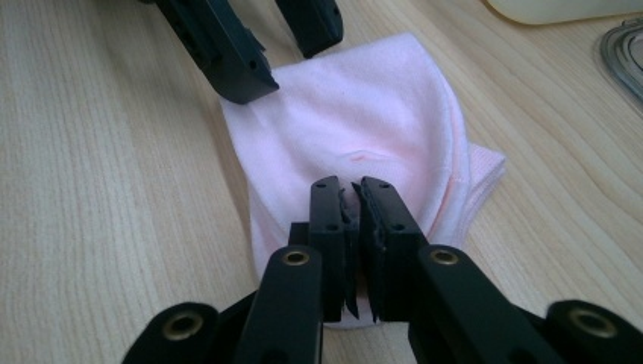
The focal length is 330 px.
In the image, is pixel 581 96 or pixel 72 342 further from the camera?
pixel 581 96

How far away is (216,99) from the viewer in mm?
136

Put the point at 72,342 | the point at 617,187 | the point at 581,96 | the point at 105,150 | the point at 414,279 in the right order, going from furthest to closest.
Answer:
the point at 581,96 → the point at 617,187 → the point at 105,150 → the point at 72,342 → the point at 414,279

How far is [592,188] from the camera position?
0.466 ft

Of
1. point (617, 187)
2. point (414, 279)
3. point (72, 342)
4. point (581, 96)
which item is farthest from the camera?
point (581, 96)

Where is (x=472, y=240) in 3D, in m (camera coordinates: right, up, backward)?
(0.057, -0.022, -0.124)

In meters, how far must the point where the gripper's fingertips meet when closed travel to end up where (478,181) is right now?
0.047

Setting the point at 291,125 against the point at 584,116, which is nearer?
the point at 291,125

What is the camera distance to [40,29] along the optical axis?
5.52 inches

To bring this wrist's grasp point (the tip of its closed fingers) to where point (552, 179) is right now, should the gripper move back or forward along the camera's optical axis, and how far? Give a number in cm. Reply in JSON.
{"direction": "forward", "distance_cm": 2.9}

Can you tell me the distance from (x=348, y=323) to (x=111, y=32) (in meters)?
0.155

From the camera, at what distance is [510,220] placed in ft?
0.426

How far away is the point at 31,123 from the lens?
0.396 feet

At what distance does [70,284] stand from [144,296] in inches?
0.89

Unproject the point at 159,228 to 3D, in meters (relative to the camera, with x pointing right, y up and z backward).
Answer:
(-0.054, -0.016, -0.110)

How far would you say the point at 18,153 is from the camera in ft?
0.378

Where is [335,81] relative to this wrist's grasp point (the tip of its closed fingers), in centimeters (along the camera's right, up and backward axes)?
(-0.4, 4.1, -0.2)

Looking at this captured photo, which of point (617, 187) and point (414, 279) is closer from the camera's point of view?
point (414, 279)

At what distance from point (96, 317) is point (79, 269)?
1.6 centimetres

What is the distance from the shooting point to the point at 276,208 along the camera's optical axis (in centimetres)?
9.6

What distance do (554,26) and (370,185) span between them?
7.31 inches

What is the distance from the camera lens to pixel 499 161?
4.98 inches

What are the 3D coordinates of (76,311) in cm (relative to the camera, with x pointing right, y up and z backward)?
(-7.2, -3.8, -9.7)

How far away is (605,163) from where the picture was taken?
150mm

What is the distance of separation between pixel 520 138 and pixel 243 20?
14.2cm

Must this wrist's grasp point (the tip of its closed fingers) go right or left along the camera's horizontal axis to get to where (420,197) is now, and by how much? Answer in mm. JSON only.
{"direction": "right", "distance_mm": 20}
